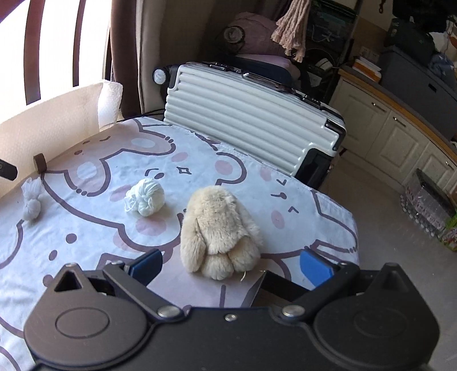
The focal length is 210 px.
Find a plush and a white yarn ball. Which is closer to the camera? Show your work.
Plush: at (221, 239), depth ≈ 27.7 cm
White yarn ball: at (145, 197), depth ≈ 31.9 cm
Depths: 27.7 < 31.9
Closer to the camera: plush
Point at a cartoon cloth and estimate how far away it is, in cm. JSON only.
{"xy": [83, 224], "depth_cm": 29.2}
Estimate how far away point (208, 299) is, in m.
0.268
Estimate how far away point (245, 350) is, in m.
0.042
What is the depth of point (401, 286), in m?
0.061
